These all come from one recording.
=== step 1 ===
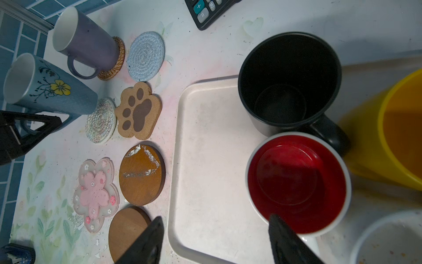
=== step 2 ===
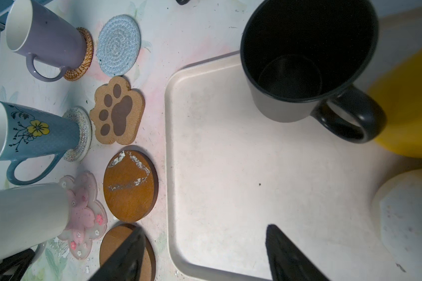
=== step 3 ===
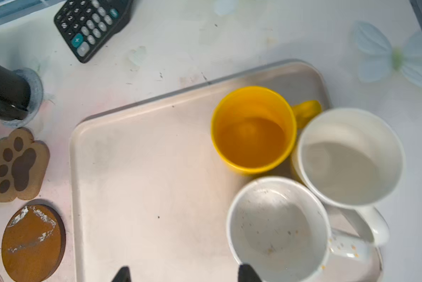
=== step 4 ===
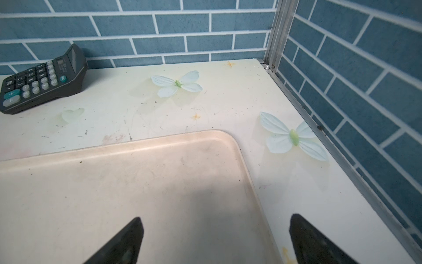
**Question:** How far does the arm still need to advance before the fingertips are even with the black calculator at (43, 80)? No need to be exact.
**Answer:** 23 cm.

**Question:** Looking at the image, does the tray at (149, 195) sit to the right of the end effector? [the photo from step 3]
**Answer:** No.

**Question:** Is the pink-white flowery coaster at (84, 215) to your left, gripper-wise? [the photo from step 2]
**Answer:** Yes.

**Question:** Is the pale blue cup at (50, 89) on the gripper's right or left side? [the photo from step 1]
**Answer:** Left.

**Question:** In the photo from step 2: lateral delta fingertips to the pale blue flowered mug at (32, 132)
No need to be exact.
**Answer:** Left 26 cm.

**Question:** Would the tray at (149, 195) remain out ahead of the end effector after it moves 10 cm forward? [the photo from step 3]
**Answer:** Yes.

